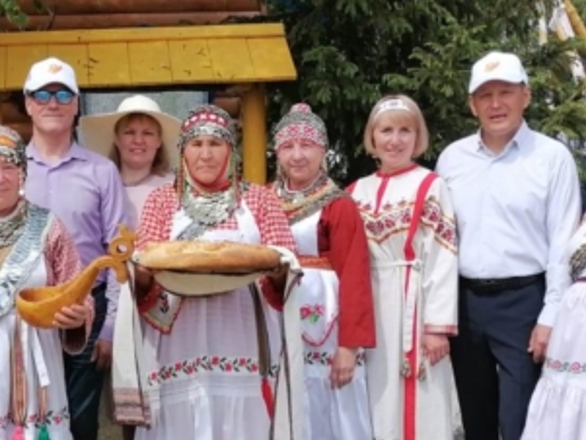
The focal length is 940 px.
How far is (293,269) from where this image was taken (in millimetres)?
3441

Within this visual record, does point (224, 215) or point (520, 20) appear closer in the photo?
point (224, 215)

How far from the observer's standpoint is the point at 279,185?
401 cm

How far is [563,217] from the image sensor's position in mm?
4087

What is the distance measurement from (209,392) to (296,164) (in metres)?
0.99

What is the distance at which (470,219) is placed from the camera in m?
4.11

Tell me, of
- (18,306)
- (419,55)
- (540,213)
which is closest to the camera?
(18,306)

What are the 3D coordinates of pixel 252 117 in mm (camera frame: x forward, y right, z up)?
(6225, -279, 673)

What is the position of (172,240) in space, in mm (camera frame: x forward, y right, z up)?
(3475, -453, -77)

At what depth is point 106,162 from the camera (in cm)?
392

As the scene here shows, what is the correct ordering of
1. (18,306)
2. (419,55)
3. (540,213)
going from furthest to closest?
(419,55) → (540,213) → (18,306)

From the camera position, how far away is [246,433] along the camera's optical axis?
3607mm

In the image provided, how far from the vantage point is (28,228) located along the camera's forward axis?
10.9ft

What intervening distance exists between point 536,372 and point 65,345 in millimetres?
2040

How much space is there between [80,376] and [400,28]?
3.69 meters

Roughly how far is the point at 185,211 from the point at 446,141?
11.8 ft

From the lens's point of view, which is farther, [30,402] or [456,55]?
[456,55]

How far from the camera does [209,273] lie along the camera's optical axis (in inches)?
125

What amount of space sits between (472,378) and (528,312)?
402 mm

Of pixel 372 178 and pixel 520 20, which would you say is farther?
pixel 520 20

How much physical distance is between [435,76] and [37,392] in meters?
3.83

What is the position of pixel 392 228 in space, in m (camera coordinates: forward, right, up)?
(4.00, 0.40, -0.04)

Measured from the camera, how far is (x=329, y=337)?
397 cm
